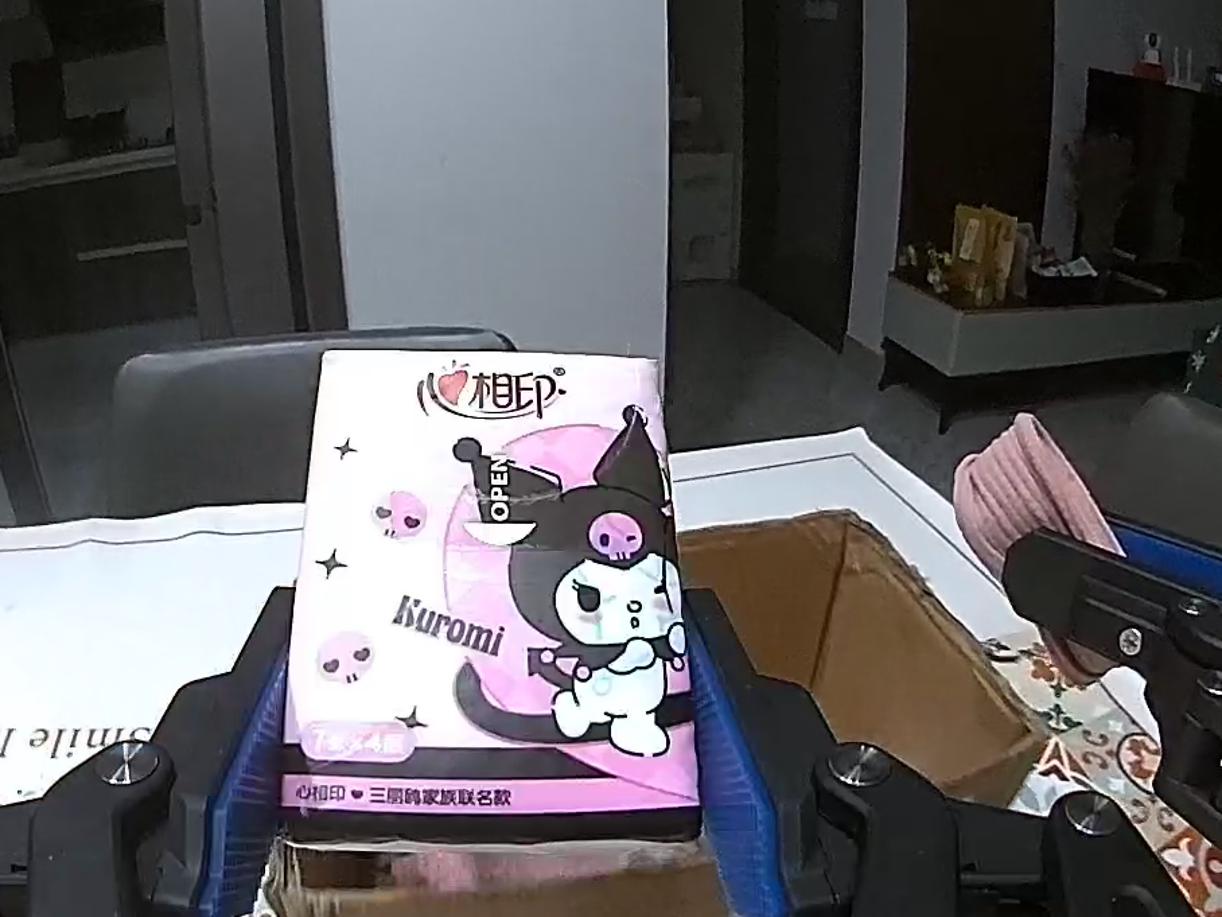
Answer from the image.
Let's figure out how wide the pink Kuromi tissue pack is. [m]
My estimate is 0.05 m.
Where along the depth axis is the pink fluffy cloth at pixel <1020, 488>, counting from the camera? [m]
Somewhere near 0.14 m.
From where this photo was taken, how far away is the pink Kuromi tissue pack? [m]
That's 0.09 m.
